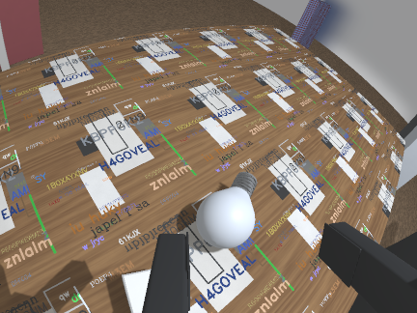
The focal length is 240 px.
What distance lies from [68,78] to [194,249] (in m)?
0.32

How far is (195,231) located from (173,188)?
0.06 meters

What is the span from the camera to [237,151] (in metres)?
0.34

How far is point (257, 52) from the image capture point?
0.58 metres

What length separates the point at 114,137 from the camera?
0.29 metres

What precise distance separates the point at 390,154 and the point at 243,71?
0.43 meters

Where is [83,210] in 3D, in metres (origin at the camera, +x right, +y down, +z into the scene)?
(-0.129, 0.057, 0.225)

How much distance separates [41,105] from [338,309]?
1.610ft

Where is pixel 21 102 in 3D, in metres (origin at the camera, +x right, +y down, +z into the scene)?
(-0.273, -0.081, 0.277)

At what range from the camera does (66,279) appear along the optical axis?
179mm

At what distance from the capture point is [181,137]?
0.33 metres

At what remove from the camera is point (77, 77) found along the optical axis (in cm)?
34.0

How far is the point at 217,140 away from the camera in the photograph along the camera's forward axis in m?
0.34

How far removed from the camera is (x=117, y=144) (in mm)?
288

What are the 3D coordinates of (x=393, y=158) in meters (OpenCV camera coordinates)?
(0.483, 0.005, 0.507)

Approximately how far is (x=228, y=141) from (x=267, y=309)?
0.748ft

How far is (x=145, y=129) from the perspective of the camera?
316 millimetres
